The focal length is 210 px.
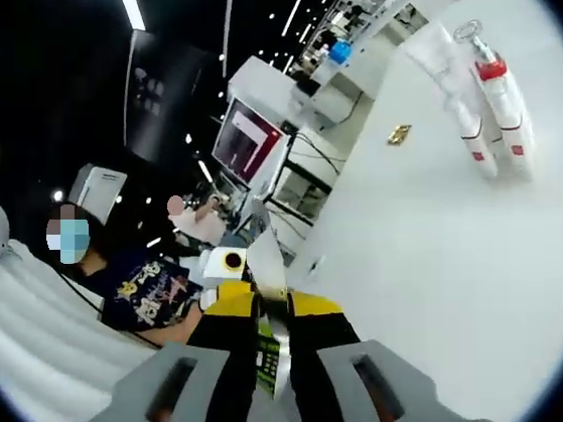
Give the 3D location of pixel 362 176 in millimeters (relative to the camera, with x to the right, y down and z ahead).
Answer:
(205, -85, 509)

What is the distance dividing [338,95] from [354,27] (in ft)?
7.820

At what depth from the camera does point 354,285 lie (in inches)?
13.07

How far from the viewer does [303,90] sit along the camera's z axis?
349.1 cm

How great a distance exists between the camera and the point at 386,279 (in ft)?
0.910

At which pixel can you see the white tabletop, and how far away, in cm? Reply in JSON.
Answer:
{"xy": [432, 285], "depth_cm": 19.8}

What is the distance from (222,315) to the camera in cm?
8.3

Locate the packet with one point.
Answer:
[269, 255]

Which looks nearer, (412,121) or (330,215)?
(412,121)

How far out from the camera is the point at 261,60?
13.642 ft

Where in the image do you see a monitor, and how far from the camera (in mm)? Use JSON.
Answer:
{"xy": [246, 139], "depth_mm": 769}

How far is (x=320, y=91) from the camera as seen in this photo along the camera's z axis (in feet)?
10.732

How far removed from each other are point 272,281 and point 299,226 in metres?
1.868

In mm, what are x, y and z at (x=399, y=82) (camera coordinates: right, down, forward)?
(413, -436, 552)

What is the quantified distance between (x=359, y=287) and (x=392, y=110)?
1.662 feet

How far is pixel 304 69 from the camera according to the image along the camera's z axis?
14.306 feet

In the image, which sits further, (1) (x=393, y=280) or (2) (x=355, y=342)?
(1) (x=393, y=280)

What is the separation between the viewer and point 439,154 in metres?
0.284

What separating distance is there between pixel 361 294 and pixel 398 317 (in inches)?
3.57
